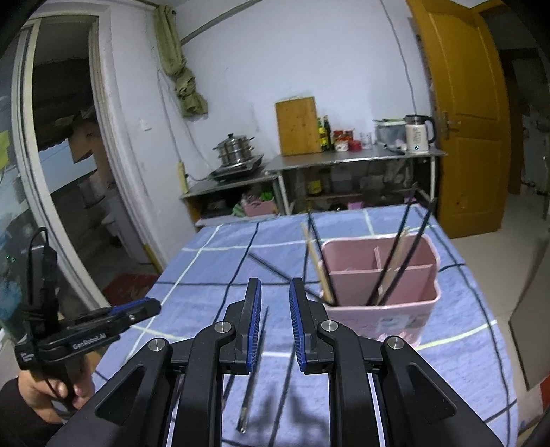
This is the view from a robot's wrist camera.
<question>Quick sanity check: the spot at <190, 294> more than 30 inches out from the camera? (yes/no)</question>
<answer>no</answer>
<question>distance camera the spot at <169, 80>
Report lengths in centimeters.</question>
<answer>Close to 131.1 centimeters.</answer>
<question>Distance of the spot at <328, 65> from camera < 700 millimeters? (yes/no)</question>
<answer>no</answer>
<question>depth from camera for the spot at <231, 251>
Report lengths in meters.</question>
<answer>Roughly 0.584 meters.</answer>
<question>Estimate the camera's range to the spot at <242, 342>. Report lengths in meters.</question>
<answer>The spot at <242, 342> sits about 0.071 meters away.</answer>
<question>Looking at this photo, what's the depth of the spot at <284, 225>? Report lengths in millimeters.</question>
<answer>The spot at <284, 225> sits about 646 millimeters away.</answer>
